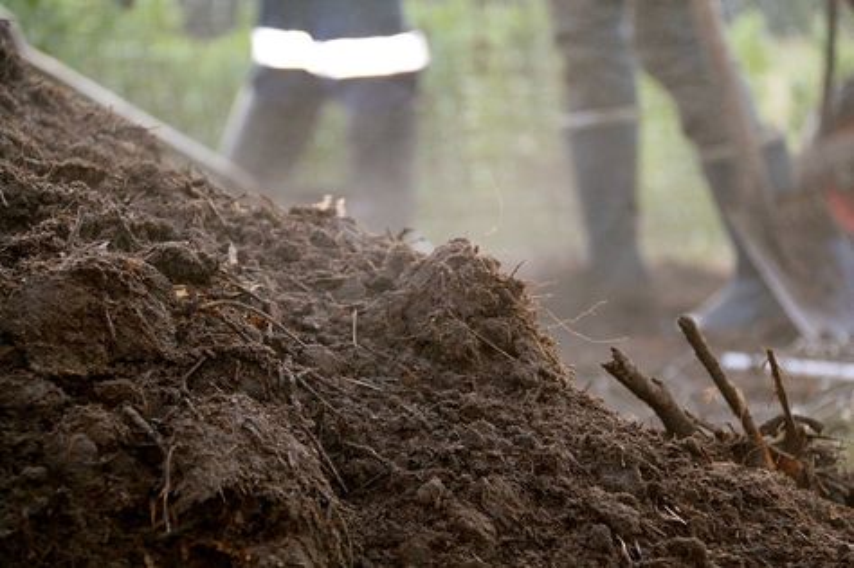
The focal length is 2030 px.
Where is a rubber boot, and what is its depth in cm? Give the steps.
Position in the image: (744, 280)
Endpoints: (739, 334), (770, 143)
Size in the image = √((770 − 739)² + (334 − 143)²) = 193 px
Physical size ≈ 38.8 cm
Distance = focal length × physical size / size in the image = 2030 × 38.8 / 193 = 408.1 cm
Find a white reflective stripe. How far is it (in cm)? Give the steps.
Position in the image: (341, 53)
Endpoints: (253, 49), (429, 58)
Size in the image = √((429 − 253)² + (58 − 49)²) = 176 px
Physical size ≈ 35.3 cm
Distance = focal length × physical size / size in the image = 2030 × 35.3 / 176 = 407.2 cm
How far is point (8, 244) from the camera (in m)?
2.174
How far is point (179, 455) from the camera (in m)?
2.064
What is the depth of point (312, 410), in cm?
216.3
